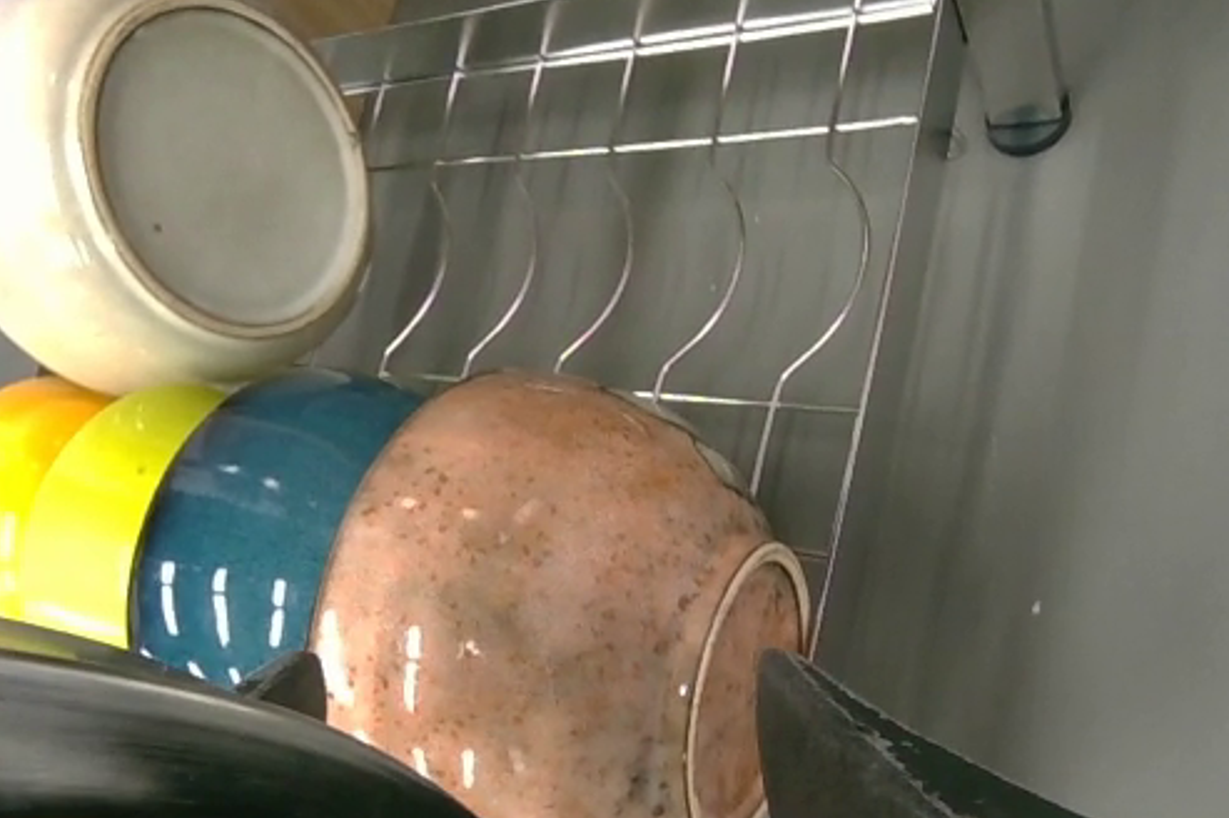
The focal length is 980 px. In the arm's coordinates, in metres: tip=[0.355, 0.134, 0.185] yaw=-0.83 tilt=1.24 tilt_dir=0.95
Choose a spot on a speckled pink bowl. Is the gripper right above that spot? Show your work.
Speckled pink bowl: pixel (554, 599)
Spot straight below the gripper: (613, 693)
Offset right in the image ≈ -0.007 m
Offset up in the image ≈ 0.016 m
Image right, in the arm's axes = (cos(yaw), sin(yaw)) = (cos(-0.83), sin(-0.83)) = (0.675, -0.738)
Image up, in the arm's axes = (-sin(yaw), cos(yaw)) = (0.738, 0.675)
Move = offset right * image right + offset up * image up = -0.007 * (0.675, -0.738) + 0.016 * (0.738, 0.675) = (0.007, 0.016) m
Target = tip + move = (0.355, 0.134) + (0.007, 0.016) = (0.362, 0.150) m
Length of the move = sqrt(0.007^2 + 0.016^2) = 0.017 m
Lined up (within 0.02 m)? 0.017 < 0.02, so yes
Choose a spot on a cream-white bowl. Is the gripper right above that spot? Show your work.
Cream-white bowl: pixel (145, 163)
Spot straight below the gripper: (613, 693)
Offset right in the image ≈ -0.147 m
Offset up in the image ≈ 0.165 m
Image right, in the arm's axes = (cos(yaw), sin(yaw)) = (cos(-0.83), sin(-0.83)) = (0.675, -0.738)
Image up, in the arm's axes = (-sin(yaw), cos(yaw)) = (0.738, 0.675)
Move = offset right * image right + offset up * image up = -0.147 * (0.675, -0.738) + 0.165 * (0.738, 0.675) = (0.023, 0.220) m
Target = tip + move = (0.355, 0.134) + (0.023, 0.220) = (0.378, 0.354) m
Length of the move = sqrt(0.023^2 + 0.220^2) = 0.221 m
Lined up (within 0.02 m)? 0.221 >= 0.02, so no
